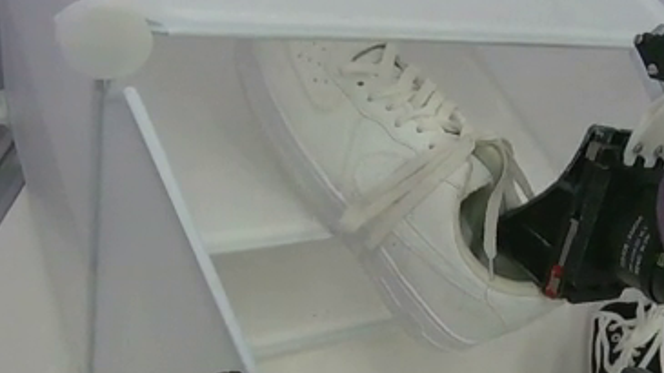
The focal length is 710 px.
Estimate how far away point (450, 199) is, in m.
0.419
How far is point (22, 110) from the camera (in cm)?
52.8
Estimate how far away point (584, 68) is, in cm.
59.2
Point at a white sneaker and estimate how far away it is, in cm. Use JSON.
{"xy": [386, 159], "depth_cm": 43.1}
